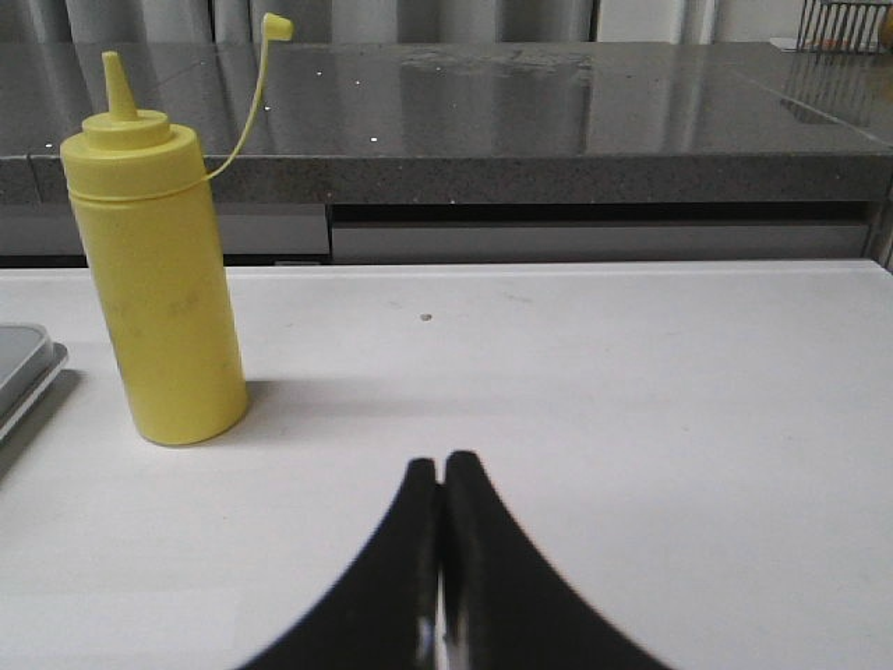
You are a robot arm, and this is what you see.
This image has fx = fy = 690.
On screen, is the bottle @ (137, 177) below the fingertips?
No
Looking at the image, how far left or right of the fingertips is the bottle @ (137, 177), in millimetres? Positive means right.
-140
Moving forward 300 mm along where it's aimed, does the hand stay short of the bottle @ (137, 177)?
No
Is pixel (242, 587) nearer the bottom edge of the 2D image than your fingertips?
Yes
